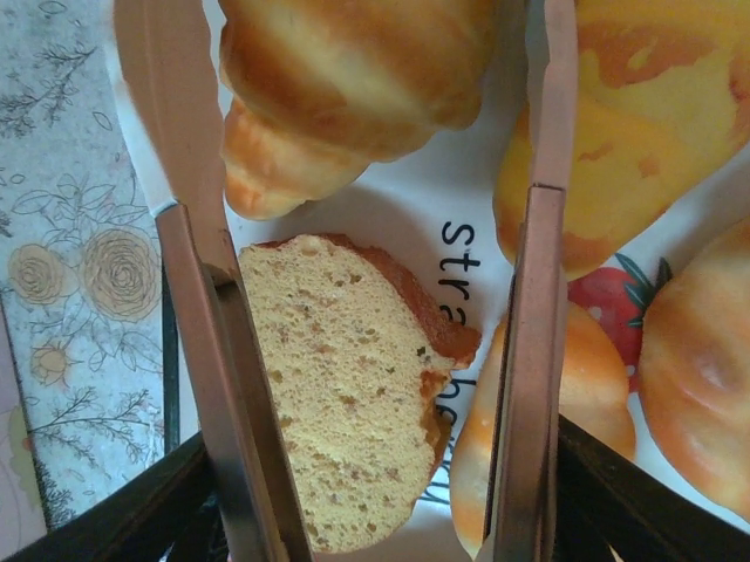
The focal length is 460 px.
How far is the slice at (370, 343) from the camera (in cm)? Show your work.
Real span ≈ 9.2 cm
Edges: (343, 237), (412, 506)
Apparent span = √((412 - 343)² + (506 - 237)²) = 278 px
Distance from the camera = focal length · real span / apparent span = 460 · 9.2 / 278 = 15.2 cm
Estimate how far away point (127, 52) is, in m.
0.081
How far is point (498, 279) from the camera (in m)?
0.158
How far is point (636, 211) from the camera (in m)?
0.123
